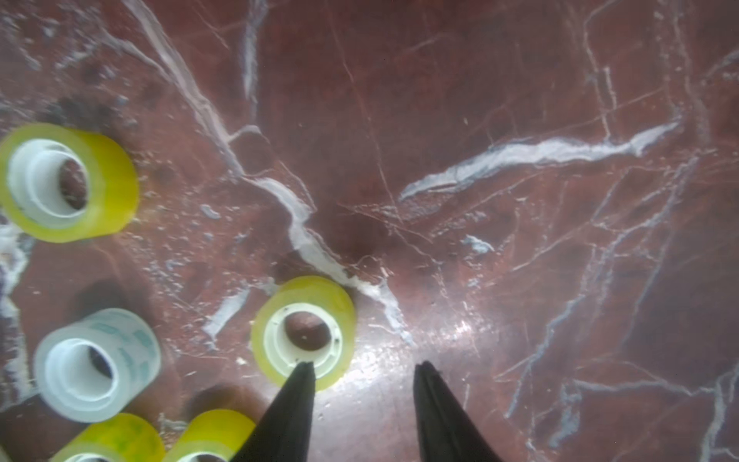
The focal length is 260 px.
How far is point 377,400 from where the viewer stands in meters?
0.143

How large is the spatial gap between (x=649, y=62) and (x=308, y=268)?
0.183m

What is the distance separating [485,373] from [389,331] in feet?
0.185

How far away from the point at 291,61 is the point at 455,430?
0.143 m

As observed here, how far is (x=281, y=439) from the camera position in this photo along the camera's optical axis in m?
0.062

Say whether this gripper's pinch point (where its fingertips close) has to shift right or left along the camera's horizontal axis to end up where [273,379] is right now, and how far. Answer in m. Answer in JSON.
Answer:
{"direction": "left", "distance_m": 0.044}

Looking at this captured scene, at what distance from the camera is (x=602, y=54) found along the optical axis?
0.117 meters

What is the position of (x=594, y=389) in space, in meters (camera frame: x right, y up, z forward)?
(0.124, -0.081, 0.139)

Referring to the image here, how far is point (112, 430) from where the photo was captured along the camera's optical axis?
5.44 inches

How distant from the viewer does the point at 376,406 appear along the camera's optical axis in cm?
14.3

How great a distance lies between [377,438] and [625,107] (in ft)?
0.656

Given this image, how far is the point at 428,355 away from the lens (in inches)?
5.45

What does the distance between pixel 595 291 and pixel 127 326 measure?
24.0 centimetres

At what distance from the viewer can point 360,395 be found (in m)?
0.142

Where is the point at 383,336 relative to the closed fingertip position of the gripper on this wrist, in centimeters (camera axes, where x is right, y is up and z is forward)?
(1.0, -0.3, 4.2)

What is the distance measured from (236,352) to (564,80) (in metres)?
0.206

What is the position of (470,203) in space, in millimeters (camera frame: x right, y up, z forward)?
(52, 11, 127)

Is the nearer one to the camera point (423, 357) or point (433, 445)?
point (433, 445)

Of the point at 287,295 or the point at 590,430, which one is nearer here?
the point at 287,295

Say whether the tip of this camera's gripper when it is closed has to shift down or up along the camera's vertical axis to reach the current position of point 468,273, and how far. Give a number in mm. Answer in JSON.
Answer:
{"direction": "up", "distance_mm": 29}

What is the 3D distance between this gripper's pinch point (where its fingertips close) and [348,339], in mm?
26

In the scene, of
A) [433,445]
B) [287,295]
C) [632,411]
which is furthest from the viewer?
[632,411]

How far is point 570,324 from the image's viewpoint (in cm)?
13.5

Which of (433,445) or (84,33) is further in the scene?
(84,33)

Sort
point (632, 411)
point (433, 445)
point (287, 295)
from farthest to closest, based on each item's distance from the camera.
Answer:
1. point (632, 411)
2. point (287, 295)
3. point (433, 445)

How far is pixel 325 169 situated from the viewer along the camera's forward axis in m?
0.126

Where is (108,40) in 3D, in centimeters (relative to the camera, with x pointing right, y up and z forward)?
(-11.9, 8.1, 12.0)
